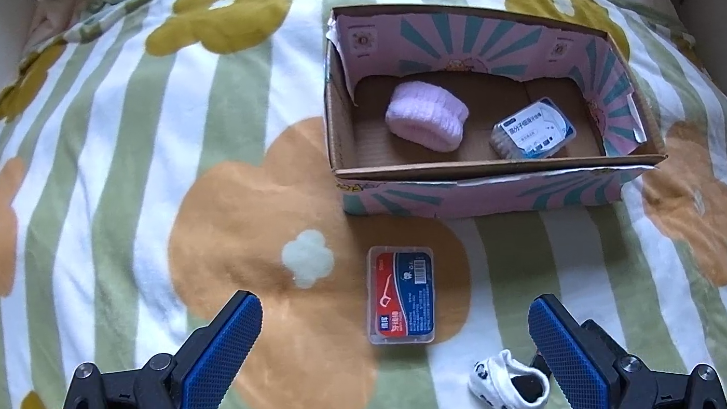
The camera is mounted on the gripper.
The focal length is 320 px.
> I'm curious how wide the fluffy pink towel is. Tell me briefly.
Looks like 7.4 cm.
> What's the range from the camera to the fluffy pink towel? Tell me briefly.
About 28.6 cm from the camera.
